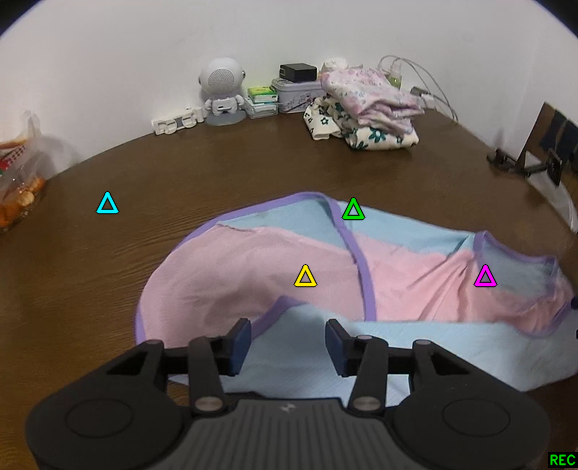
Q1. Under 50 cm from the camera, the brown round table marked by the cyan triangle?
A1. yes

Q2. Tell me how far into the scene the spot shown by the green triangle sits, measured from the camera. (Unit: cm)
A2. 30.3 cm

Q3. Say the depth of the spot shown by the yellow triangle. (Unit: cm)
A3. 24.8 cm

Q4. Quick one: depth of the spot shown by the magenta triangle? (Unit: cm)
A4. 23.2 cm

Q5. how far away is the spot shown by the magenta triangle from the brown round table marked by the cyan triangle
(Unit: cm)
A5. 49.9 cm

